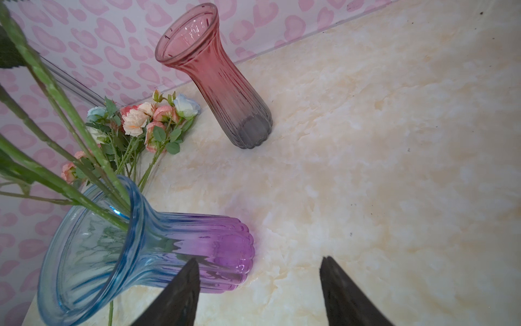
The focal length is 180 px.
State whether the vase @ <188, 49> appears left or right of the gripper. left
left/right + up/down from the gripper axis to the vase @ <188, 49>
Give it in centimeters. left: 7.8 centimeters, up: 10.3 centimeters
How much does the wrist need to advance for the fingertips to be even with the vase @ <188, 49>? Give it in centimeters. 18.5 centimeters
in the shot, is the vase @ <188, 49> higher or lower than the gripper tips higher
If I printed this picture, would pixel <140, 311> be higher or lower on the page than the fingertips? lower
